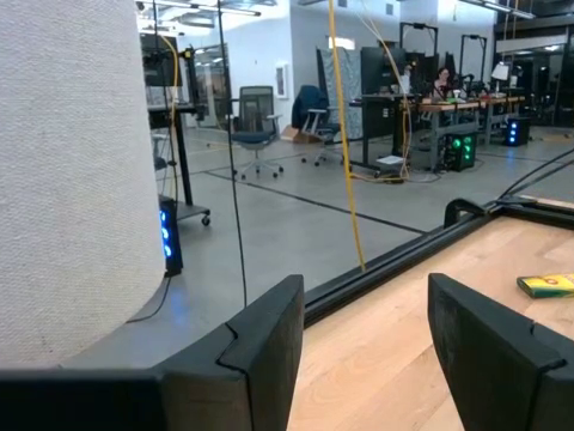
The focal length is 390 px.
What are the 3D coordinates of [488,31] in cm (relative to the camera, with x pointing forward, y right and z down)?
(491.4, 269.2, -245.9)

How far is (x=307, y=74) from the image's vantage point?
566.0cm

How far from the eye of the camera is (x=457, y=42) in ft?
16.255

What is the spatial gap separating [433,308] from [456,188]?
162.68 inches

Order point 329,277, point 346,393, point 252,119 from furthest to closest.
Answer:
1. point 252,119
2. point 329,277
3. point 346,393

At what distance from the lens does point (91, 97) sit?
0.510 ft

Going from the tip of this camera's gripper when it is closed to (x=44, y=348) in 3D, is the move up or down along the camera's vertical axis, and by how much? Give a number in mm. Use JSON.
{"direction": "down", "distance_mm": 25}

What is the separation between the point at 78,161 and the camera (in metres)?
0.151

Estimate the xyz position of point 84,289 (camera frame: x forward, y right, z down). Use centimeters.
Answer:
(15.3, -7.6, 2.8)

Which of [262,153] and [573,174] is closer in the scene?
[573,174]

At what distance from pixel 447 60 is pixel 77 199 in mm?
5383

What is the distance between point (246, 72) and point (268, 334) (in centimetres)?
589.4

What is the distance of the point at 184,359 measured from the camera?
6.2cm

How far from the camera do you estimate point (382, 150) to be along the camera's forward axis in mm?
4773

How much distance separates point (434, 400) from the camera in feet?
1.000

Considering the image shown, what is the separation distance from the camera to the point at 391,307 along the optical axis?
44.2 centimetres

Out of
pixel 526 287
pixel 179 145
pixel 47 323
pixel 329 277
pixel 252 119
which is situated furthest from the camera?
pixel 252 119

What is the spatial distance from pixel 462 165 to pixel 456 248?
4.501 m

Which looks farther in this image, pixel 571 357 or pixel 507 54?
pixel 507 54

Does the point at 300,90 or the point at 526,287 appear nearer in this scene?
the point at 526,287

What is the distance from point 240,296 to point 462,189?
270.4 cm

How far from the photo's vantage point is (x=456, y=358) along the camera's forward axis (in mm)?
82

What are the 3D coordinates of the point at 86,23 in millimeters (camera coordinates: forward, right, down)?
(151, -74, -71)

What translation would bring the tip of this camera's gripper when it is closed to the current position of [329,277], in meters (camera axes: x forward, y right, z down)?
(2.175, 0.234, 0.345)

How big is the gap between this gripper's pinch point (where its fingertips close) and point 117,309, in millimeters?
108

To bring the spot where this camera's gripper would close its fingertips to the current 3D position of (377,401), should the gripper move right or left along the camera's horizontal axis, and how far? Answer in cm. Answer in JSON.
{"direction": "right", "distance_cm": 5.3}

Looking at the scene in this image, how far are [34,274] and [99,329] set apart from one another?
1.37 inches
